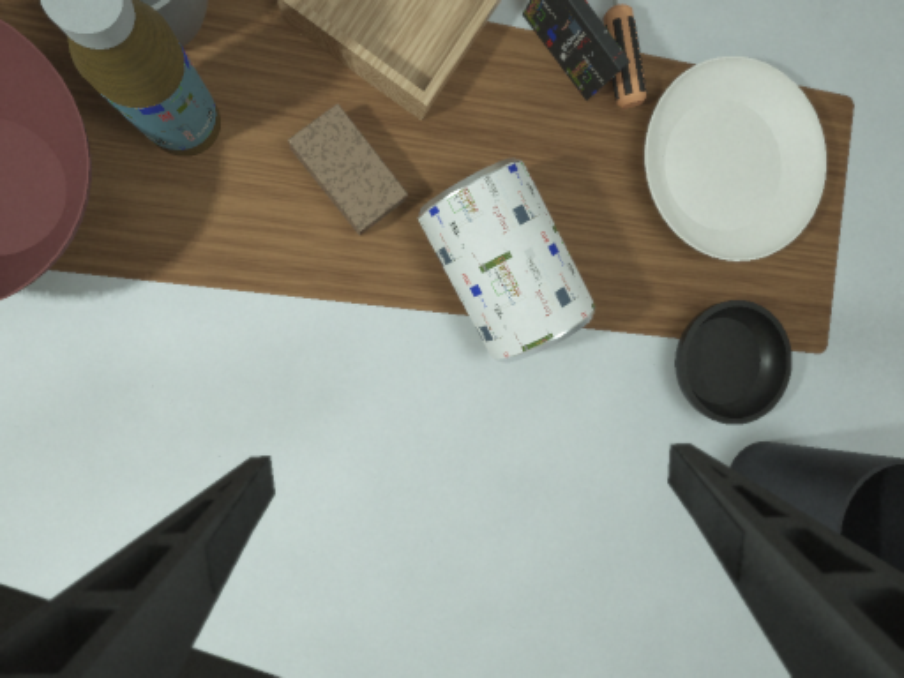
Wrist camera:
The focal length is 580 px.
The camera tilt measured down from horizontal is 79°.
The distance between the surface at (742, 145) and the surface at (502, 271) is 0.239 m.
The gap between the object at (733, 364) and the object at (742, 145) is 0.028 m.
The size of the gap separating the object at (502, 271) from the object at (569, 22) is 0.084 m.
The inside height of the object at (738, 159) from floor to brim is 0.016 m.
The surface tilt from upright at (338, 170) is 90°.
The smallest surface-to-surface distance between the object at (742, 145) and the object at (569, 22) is 0.039 m.
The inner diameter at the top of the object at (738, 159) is 0.143 m.
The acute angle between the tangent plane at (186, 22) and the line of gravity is 8°.
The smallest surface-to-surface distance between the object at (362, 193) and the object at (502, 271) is 0.014 m.
